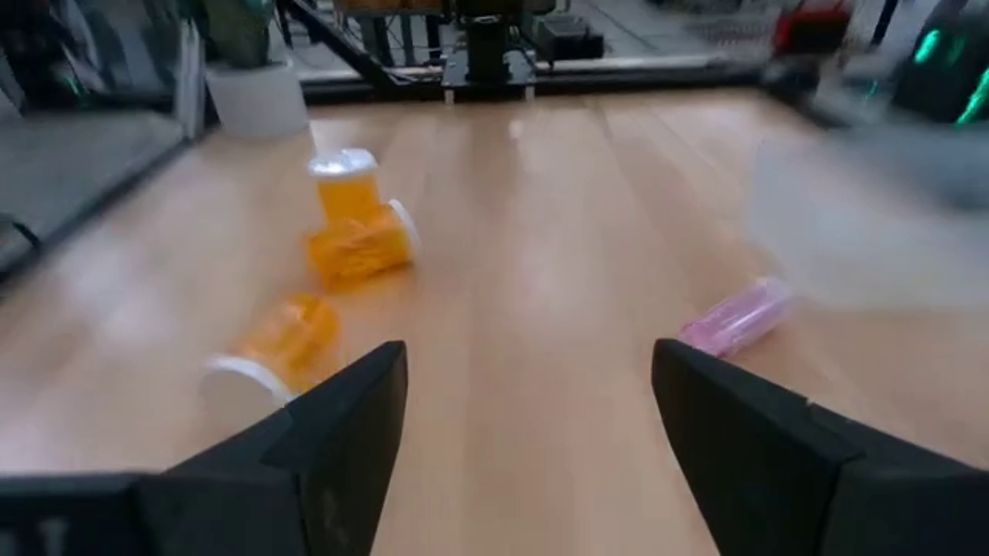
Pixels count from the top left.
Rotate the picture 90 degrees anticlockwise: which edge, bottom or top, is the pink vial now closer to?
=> top
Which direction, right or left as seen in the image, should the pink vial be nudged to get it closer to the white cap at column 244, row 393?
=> left
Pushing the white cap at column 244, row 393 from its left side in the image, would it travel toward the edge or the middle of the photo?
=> the middle
